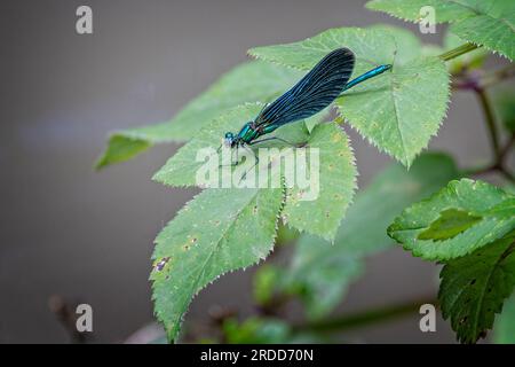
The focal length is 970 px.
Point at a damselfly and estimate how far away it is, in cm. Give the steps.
Location: (303, 98)
Endpoints: (229, 147), (389, 64)
Size in the image = sqrt((389 - 229)^2 + (147 - 64)^2) = 180 px
Actual size ≈ 4.6 cm
Distance from the camera = focal length * actual size / size in the image = 970 * 4.6 / 180 = 24.8 cm
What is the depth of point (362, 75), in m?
0.245
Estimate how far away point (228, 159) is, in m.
0.243
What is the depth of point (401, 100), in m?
0.233
